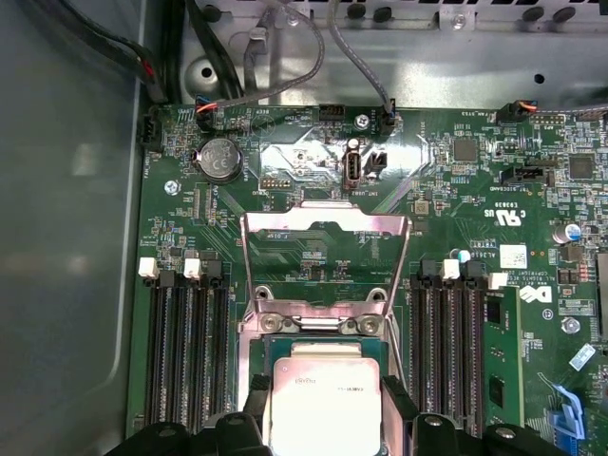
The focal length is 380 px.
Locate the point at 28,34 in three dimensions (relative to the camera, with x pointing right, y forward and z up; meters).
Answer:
(-0.085, 0.114, 0.061)

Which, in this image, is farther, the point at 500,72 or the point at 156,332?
the point at 500,72

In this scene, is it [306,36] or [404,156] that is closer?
[404,156]

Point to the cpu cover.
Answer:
(325, 225)

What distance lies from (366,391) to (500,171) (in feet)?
0.412

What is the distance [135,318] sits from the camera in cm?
17.9

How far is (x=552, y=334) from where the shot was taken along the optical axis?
17.8 cm

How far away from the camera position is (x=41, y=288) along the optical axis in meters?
0.123

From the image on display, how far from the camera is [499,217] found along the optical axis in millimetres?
184

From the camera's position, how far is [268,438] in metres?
0.140

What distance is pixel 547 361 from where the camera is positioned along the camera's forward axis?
0.177 meters

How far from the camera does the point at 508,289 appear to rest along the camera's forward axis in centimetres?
15.4

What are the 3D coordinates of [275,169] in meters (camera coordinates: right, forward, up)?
(-0.014, 0.188, 0.032)

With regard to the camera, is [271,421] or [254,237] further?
[254,237]

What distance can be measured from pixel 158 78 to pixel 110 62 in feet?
0.077

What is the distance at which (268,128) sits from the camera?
191mm

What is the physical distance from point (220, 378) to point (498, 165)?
0.171 metres

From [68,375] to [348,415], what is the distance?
0.106 metres
